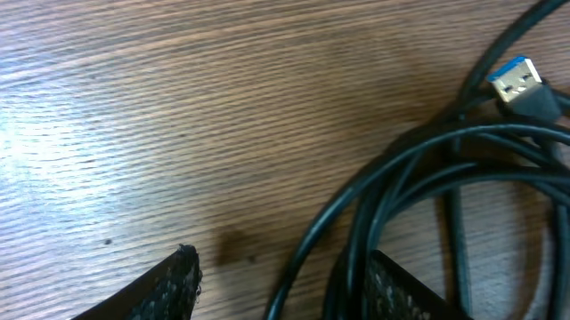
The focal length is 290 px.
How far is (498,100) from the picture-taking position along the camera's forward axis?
10.8 centimetres

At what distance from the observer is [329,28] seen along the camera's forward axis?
11.3cm

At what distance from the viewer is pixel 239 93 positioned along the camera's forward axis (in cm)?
10.9

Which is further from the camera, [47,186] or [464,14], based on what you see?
[464,14]

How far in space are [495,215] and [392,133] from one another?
0.204 feet

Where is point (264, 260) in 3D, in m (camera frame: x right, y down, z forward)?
(-0.008, 0.039, 0.113)

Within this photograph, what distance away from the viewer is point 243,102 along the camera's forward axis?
0.110 meters

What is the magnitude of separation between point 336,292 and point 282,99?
79 mm

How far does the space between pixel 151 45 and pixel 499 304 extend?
7.22 inches

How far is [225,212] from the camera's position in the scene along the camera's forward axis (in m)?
0.110

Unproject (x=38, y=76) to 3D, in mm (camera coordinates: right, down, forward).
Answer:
(-85, -29, 99)

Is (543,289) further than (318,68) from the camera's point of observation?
Yes

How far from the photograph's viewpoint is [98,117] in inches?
4.03

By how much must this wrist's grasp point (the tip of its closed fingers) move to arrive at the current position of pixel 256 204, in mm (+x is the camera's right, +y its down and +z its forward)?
(-10, -17, 17)

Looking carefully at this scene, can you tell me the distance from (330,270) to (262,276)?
1.10 inches

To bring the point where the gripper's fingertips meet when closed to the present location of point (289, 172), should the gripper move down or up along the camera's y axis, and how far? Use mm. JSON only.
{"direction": "up", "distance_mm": 29}

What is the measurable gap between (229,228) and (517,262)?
131 millimetres

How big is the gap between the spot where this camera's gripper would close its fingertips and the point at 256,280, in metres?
0.025

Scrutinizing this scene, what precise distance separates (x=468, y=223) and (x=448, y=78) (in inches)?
2.52

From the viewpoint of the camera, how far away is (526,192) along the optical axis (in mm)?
130

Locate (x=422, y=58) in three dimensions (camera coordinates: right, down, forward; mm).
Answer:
(57, -43, 120)

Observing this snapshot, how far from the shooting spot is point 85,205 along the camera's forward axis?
0.103 m

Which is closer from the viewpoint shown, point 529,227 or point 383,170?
point 383,170

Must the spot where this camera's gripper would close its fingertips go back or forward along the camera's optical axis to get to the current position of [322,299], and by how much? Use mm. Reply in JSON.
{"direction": "forward", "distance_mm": 22}

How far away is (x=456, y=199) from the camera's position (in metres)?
0.122
